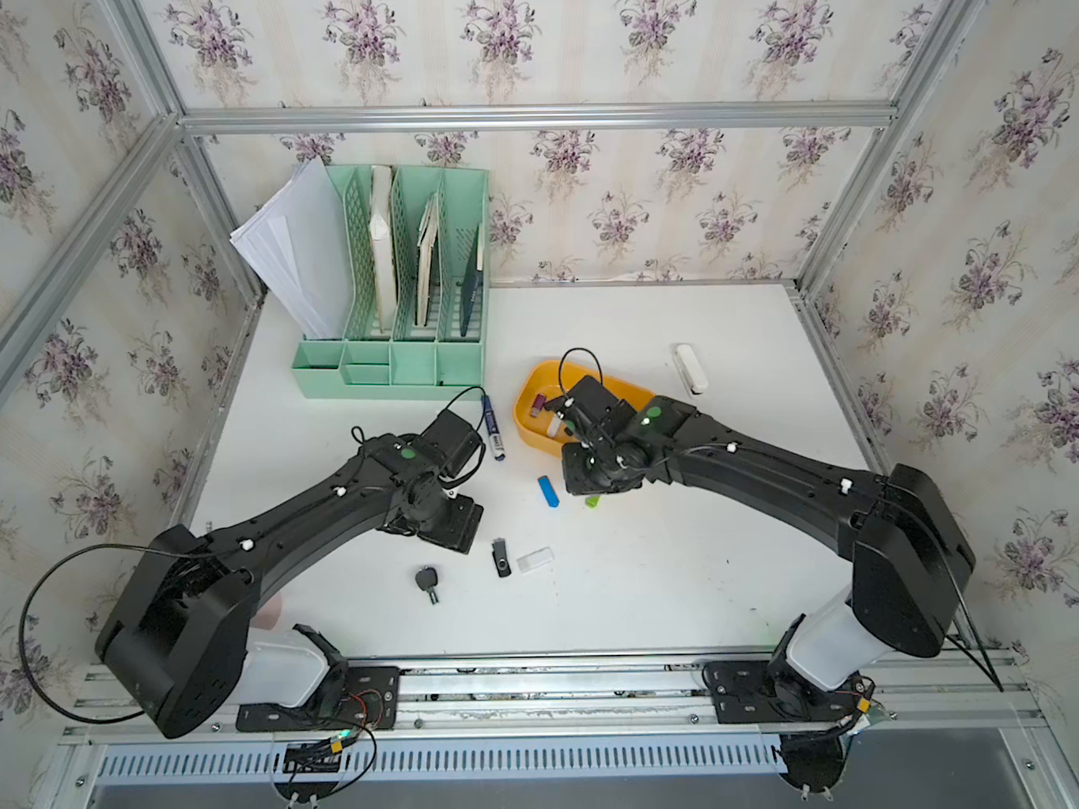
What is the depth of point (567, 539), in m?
0.886
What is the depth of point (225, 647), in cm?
41.4
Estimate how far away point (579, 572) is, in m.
0.855
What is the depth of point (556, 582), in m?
0.846
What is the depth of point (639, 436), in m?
0.589
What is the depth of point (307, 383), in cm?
101.9
